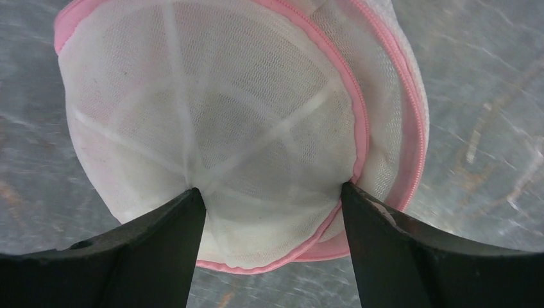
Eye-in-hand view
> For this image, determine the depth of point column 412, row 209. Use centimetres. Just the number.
16.4
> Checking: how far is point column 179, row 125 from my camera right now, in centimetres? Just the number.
12.8
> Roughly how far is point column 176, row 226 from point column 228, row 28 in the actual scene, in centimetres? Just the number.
7.9
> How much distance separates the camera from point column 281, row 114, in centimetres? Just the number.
12.3
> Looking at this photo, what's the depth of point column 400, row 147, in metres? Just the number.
0.120
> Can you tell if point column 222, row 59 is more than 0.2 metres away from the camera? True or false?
false
